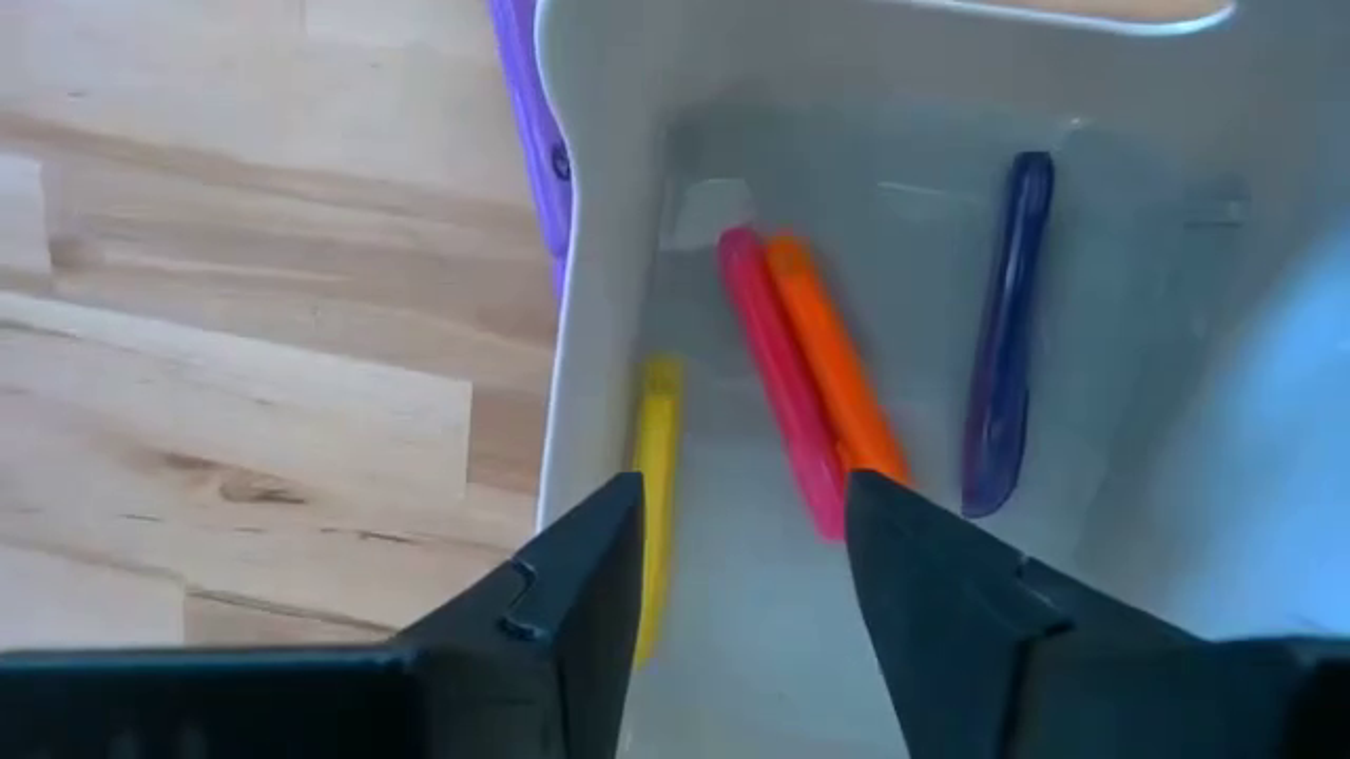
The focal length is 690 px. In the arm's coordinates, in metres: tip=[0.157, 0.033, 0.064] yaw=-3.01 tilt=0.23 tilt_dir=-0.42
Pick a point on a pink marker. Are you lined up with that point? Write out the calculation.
Pink marker: at (789, 388)
Where the gripper would land: (783, 383)
Gap right in the image ≈ 0.002 m
Gap up in the image ≈ -0.001 m
Image right, in the arm's axes = (cos(yaw), sin(yaw)) = (cos(-3.01), sin(-3.01)) = (-0.991, -0.131)
Image up, in the arm's axes = (-sin(yaw), cos(yaw)) = (0.131, -0.991)
Move = gap right · image right + gap up · image up = 0.002 · (-0.991, -0.131) + (-0.001) · (0.131, -0.991) = (-0.002, 0.001) m
Target = tip + move = (0.157, 0.033) + (-0.002, 0.001) = (0.155, 0.034) m
Distance to move = √((-0.002)² + 0.001²) = 0.002 m
Lined up (within 0.02 m)? 0.002 < 0.02, so yes
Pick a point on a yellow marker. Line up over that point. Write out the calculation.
Yellow marker: at (663, 372)
Where the gripper would land: (783, 383)
Gap right in the image ≈ -0.033 m
Gap up in the image ≈ 0.001 m
Image right, in the arm's axes = (cos(yaw), sin(yaw)) = (cos(-3.01), sin(-3.01)) = (-0.991, -0.131)
Image up, in the arm's axes = (-sin(yaw), cos(yaw)) = (0.131, -0.991)
Move = gap right · image right + gap up · image up = -0.033 · (-0.991, -0.131) + 0.001 · (0.131, -0.991) = (0.033, 0.003) m
Target = tip + move = (0.157, 0.033) + (0.033, 0.003) = (0.190, 0.036) m
Distance to move = √(0.033² + 0.003²) = 0.033 m
Lined up before moving (within 0.02 m)? 0.033 ≥ 0.02, so no
